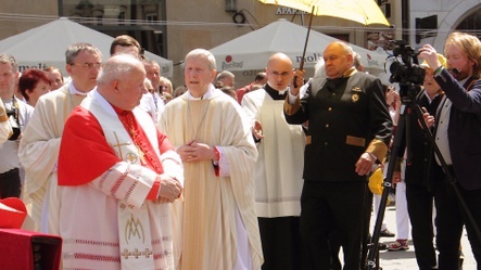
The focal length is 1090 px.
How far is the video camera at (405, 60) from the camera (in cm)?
727.3
